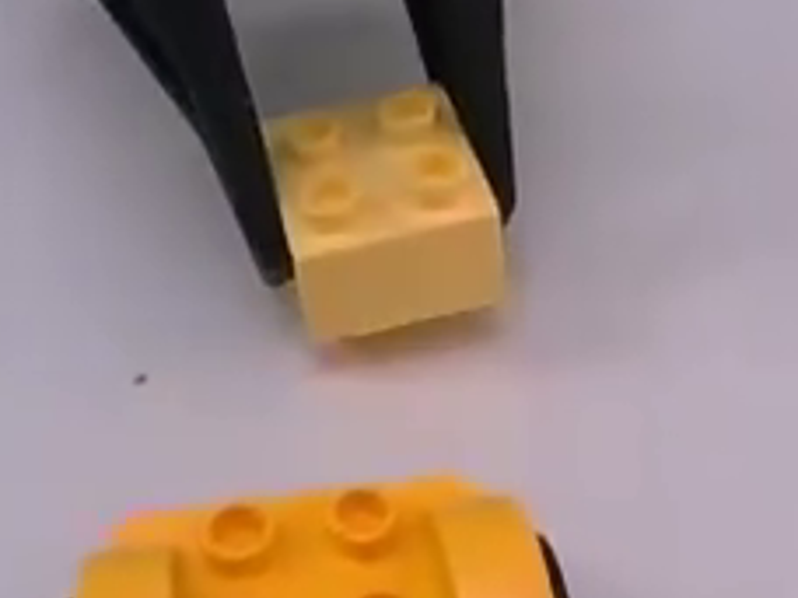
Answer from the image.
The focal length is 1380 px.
The estimated width of the yellow lego block at pixel (379, 180) is 3 centimeters.
The range from the camera to the yellow lego block at pixel (379, 180) is 21 centimeters.
